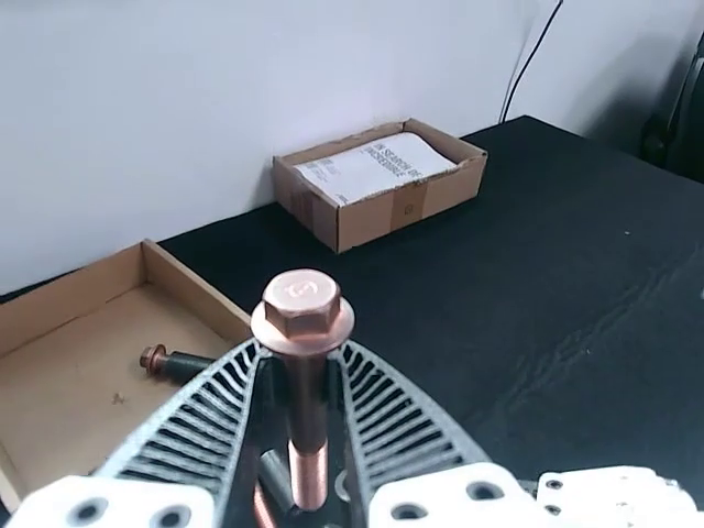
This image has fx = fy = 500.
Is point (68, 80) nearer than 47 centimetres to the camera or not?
yes

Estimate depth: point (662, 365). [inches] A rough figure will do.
14 inches

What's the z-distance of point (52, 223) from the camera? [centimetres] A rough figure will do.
39 centimetres

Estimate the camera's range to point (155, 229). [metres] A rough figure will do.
0.44 metres

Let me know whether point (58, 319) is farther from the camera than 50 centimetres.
no

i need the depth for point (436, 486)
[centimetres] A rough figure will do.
8 centimetres

